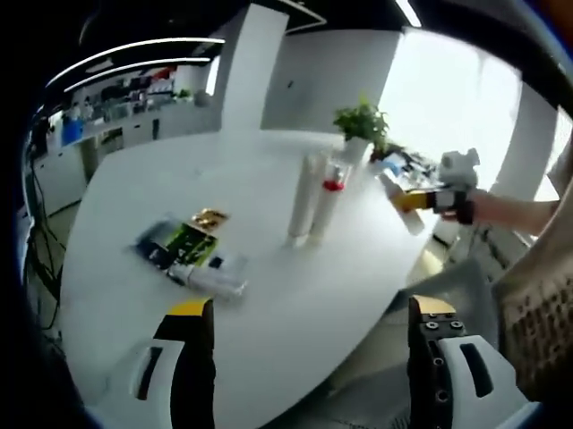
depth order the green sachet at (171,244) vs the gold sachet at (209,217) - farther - the gold sachet
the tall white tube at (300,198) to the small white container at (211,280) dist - 18.0 cm
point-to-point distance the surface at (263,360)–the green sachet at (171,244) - 24.9 cm
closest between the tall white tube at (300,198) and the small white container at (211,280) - the small white container
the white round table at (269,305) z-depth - 25.0 cm
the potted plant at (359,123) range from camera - 92.9 cm
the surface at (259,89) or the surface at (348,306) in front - the surface at (348,306)
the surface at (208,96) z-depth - 268.9 cm
